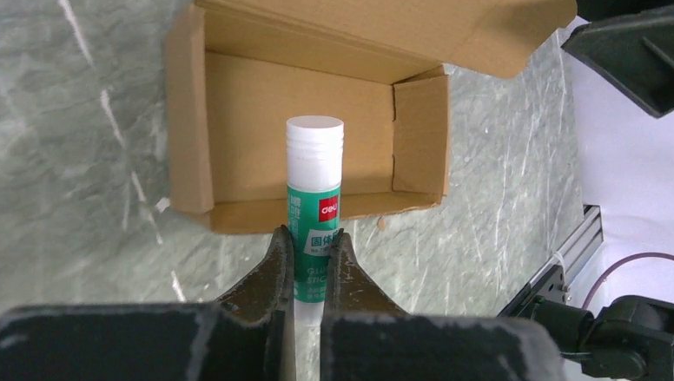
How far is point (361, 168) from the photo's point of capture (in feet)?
0.954

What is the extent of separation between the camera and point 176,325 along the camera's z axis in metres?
0.033

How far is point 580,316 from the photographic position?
0.425m

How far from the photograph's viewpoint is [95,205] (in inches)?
7.15

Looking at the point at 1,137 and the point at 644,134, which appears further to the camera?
the point at 644,134

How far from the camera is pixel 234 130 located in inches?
8.87

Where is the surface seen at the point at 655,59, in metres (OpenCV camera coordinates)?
(0.172, -0.071, 0.202)

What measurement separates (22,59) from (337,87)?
0.585 ft

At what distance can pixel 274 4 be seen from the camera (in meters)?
0.178

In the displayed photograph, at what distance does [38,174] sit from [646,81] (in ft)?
1.052

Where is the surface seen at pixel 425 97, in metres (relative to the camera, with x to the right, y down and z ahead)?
(0.066, -0.070, 0.282)

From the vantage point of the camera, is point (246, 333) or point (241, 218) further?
point (241, 218)

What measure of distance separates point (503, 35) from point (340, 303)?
226 mm

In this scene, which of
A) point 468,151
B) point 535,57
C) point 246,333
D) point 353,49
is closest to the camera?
point 246,333

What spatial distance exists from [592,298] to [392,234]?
1.739 ft

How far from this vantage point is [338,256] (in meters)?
0.111

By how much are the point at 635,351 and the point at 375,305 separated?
16.57 inches

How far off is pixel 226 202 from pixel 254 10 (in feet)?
0.349

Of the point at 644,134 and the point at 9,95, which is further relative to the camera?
the point at 644,134

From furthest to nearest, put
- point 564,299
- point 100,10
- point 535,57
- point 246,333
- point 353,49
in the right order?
point 564,299
point 535,57
point 353,49
point 100,10
point 246,333

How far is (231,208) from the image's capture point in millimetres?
212

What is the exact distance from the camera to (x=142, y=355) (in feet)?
0.101

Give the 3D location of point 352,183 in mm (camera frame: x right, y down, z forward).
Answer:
(12, -5, 285)
